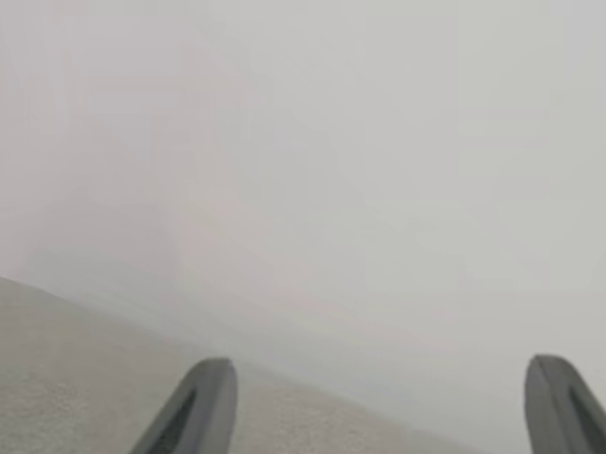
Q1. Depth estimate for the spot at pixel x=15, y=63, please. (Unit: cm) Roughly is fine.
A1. The depth is 64 centimeters.

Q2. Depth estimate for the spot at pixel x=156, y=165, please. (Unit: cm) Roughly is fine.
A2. The depth is 59 centimeters.

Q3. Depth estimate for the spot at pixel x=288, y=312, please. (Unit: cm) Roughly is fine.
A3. The depth is 56 centimeters.

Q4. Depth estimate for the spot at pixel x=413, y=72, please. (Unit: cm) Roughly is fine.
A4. The depth is 45 centimeters.

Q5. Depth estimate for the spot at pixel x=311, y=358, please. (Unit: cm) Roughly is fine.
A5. The depth is 56 centimeters.

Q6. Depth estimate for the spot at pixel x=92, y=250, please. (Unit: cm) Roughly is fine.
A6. The depth is 66 centimeters.

